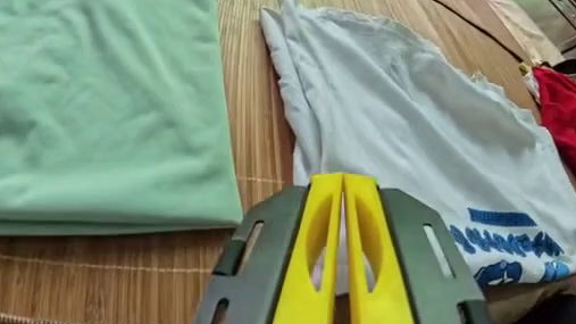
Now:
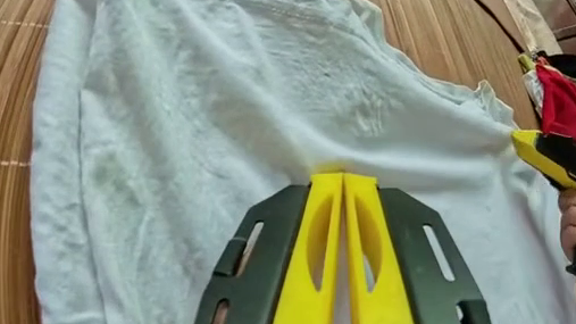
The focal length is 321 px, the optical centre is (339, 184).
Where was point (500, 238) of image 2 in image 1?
[502, 171]
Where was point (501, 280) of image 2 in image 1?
[506, 194]
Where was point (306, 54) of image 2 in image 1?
[370, 60]
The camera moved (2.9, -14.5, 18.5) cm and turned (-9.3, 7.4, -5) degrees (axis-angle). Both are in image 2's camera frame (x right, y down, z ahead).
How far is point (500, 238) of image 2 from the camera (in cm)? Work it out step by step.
Match in image 1: (502, 171)
Lens distortion: too large to triangulate
Depth by eye ≈ 34.0 cm
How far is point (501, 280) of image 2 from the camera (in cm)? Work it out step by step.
Match in image 1: (506, 194)
Lens distortion: too large to triangulate
Depth by eye ≈ 31.3 cm
